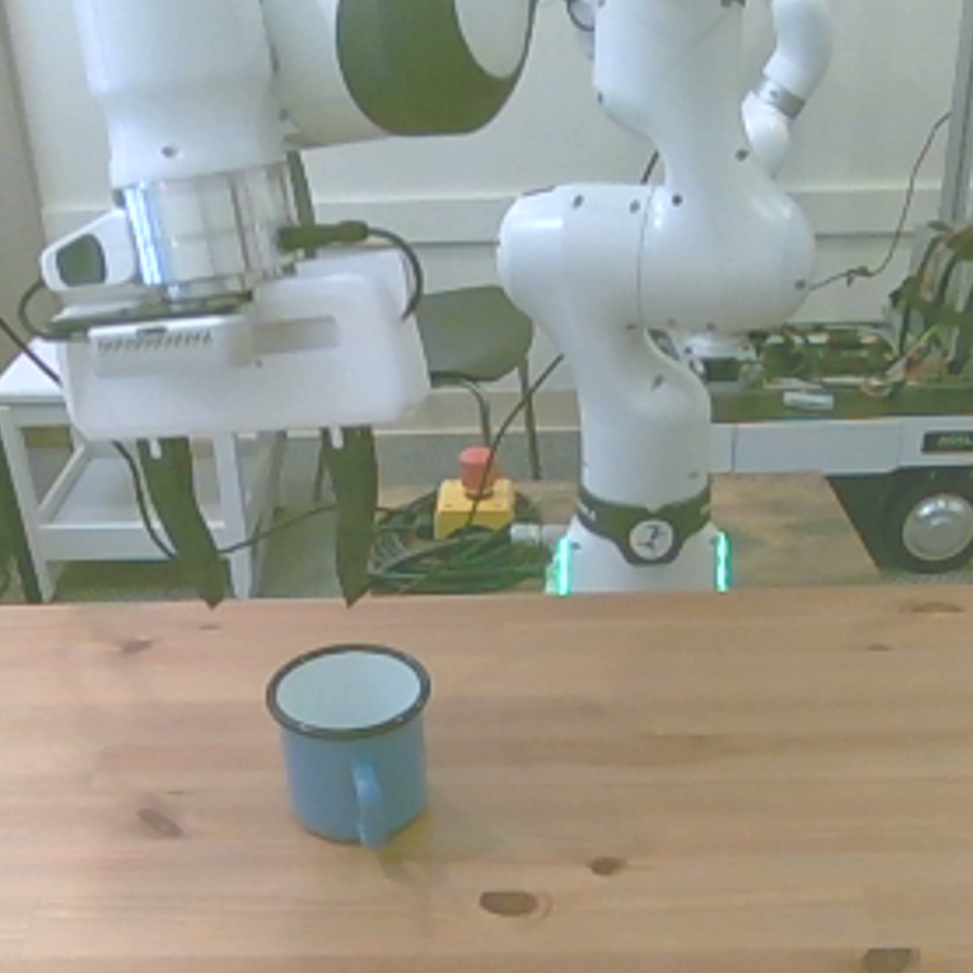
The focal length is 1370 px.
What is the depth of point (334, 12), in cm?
64.3
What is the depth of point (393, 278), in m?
0.666
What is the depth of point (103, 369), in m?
0.727
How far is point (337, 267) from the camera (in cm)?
65.9
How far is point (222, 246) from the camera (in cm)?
65.5
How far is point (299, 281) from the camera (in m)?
0.668
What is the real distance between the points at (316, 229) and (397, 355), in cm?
7.2
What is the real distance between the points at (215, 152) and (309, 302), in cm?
8.0
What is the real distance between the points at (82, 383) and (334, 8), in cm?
22.9
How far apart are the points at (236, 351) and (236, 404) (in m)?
0.027
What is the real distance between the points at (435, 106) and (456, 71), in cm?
1.9
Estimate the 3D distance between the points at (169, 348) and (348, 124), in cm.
14.4
